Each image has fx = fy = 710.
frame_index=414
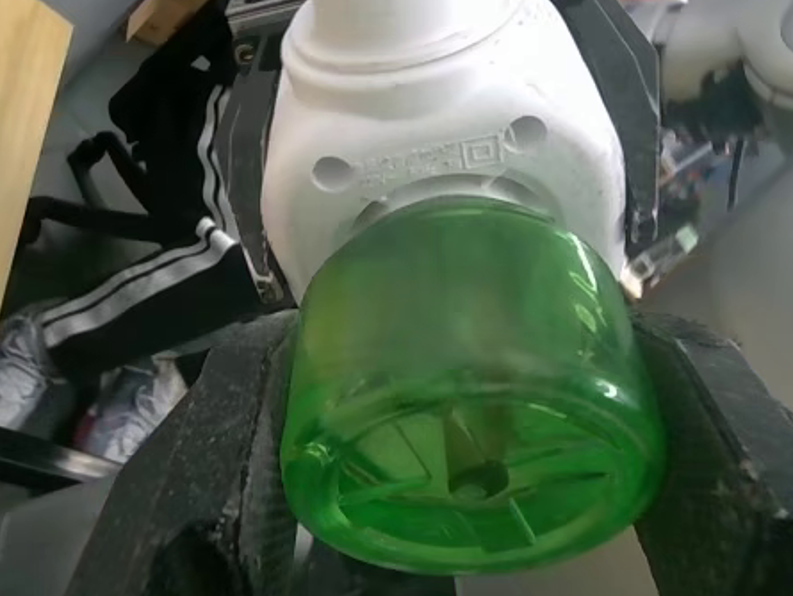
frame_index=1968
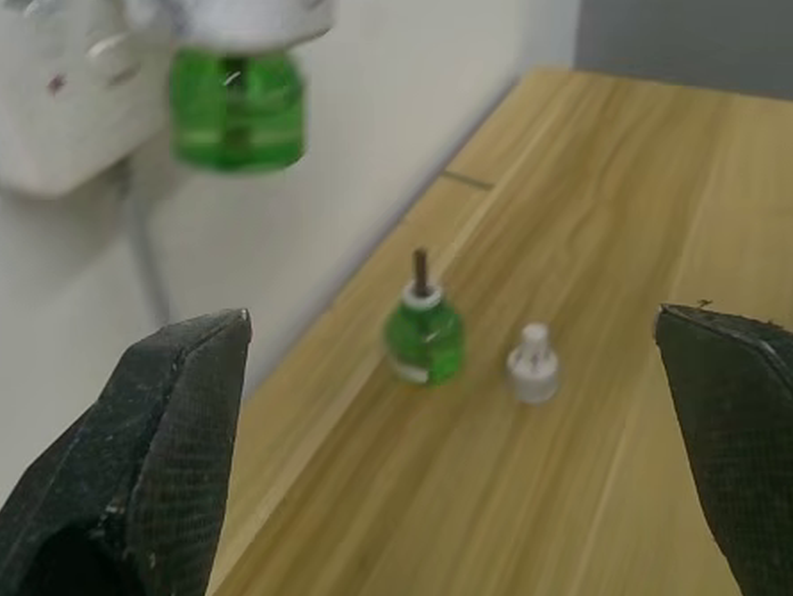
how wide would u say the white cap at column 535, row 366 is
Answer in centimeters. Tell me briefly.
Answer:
Something like 2.7 cm.
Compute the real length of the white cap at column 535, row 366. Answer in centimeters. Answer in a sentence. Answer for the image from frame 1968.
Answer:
I'd put the white cap at column 535, row 366 at 3.9 cm.
